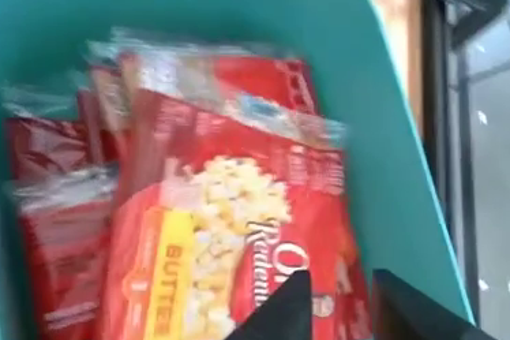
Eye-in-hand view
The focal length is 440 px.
Operator: For alignment with the teal basket located at 11,15, how should the TCP move across and up or down in its own frame? Report lengths in cm. Number only. Use signs: + is left and down.
Robot: 13.1, -6.7
Operator: Is the gripper going to be short of the teal basket located at 11,15 even after moving 25 cm in the direction it points? Yes or no?
Robot: No.
